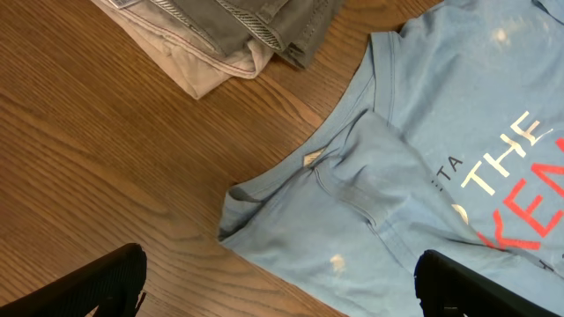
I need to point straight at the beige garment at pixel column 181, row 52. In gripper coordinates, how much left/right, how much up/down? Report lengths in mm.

left by 88, up by 47

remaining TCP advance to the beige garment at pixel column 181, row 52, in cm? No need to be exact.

19

